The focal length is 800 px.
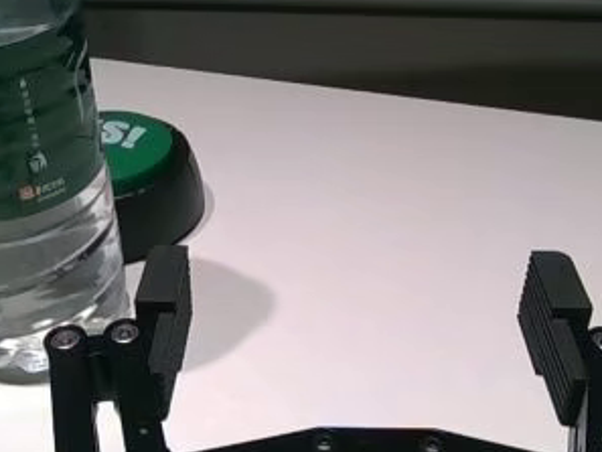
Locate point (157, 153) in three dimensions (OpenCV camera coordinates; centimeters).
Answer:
(-6.1, -3.1, 34.0)

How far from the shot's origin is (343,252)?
35.0 cm

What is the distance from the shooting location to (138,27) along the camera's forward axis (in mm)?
1007

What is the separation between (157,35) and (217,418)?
81.4 centimetres

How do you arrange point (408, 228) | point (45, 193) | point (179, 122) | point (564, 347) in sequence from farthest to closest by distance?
1. point (179, 122)
2. point (408, 228)
3. point (45, 193)
4. point (564, 347)

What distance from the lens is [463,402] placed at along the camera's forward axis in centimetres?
27.9

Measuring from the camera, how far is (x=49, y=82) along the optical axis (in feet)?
0.751

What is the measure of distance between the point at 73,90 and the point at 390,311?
0.150 m

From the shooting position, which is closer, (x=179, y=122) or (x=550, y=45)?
(x=179, y=122)

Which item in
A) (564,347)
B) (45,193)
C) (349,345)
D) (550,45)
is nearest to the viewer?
(564,347)

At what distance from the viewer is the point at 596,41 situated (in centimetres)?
93.9

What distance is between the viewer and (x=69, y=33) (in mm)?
230

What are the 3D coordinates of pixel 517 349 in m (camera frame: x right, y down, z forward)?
(0.080, 0.046, 0.300)

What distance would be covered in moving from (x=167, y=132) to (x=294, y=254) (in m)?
0.078

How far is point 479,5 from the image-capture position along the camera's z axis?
0.781 m

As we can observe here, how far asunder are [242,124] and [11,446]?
0.231 m

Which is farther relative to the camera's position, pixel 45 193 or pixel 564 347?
pixel 45 193

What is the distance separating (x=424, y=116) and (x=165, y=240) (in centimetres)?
18.4

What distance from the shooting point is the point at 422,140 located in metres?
0.431

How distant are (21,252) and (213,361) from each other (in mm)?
82

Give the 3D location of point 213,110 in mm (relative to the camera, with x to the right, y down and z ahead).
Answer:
(-50, -67, 460)

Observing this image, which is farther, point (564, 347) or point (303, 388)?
point (303, 388)

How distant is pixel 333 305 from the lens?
32.1 centimetres
